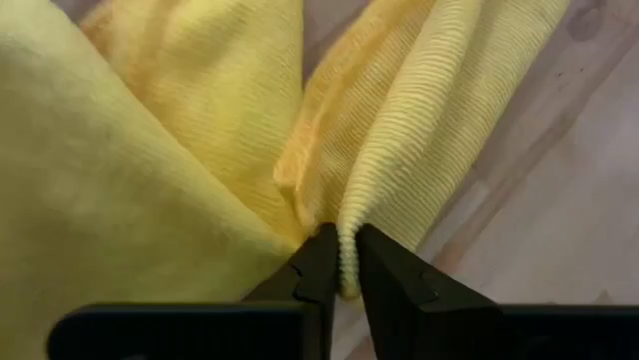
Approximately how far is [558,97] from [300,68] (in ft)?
0.46

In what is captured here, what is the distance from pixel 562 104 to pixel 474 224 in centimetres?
8.2

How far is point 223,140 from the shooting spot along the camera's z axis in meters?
0.11

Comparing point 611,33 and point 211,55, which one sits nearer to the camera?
point 211,55

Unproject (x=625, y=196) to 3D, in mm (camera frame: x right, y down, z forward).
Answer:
(171, 8, 180)

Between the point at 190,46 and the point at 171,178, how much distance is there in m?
0.05

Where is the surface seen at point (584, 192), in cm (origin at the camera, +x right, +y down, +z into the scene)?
(14.2, 0.5, 17.2)

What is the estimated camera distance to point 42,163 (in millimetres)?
83

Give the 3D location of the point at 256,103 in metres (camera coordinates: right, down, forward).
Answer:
(-0.023, -0.028, 0.114)

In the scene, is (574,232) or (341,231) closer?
(341,231)

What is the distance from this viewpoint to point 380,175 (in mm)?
106

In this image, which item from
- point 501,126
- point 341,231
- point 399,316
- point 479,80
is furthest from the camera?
point 501,126

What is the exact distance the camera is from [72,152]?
0.276ft

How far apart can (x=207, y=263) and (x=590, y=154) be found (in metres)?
0.20

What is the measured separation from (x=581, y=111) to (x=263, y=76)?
0.17 m

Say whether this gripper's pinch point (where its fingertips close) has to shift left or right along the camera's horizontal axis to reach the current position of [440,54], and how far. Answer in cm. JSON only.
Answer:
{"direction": "right", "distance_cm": 3.2}

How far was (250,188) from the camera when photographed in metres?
0.11

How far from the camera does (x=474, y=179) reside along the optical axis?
15.3 cm

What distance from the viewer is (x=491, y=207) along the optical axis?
156 mm

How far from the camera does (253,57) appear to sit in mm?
115

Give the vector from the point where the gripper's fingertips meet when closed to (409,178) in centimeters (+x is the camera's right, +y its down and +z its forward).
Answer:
(2.1, -2.1, 0.4)

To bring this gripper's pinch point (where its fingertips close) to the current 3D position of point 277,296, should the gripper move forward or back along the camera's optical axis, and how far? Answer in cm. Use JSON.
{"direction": "back", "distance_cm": 5.0}

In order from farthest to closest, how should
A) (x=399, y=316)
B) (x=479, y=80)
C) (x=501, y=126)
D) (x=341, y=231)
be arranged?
(x=501, y=126) → (x=479, y=80) → (x=341, y=231) → (x=399, y=316)

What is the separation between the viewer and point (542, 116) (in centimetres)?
16.4

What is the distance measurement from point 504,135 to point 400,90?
0.252 feet

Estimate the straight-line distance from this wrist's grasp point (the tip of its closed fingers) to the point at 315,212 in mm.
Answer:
15

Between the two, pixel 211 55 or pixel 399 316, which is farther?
pixel 211 55
